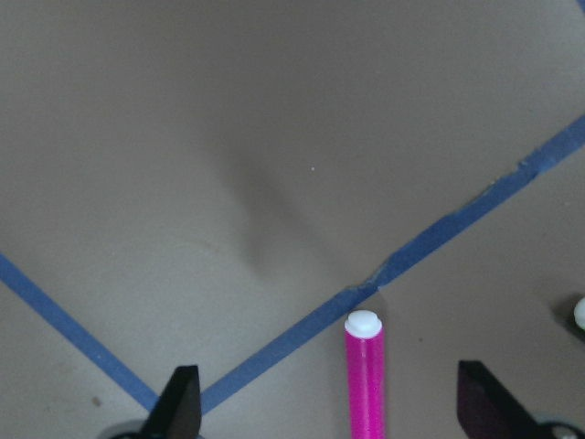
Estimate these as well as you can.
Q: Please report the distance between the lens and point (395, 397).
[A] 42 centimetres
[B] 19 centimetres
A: [B] 19 centimetres
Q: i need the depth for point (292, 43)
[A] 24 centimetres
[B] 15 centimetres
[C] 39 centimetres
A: [B] 15 centimetres
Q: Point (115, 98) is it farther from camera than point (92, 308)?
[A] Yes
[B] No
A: [B] No
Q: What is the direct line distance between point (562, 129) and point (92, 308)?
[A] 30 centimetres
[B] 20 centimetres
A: [B] 20 centimetres
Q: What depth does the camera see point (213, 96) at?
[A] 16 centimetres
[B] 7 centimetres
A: [A] 16 centimetres
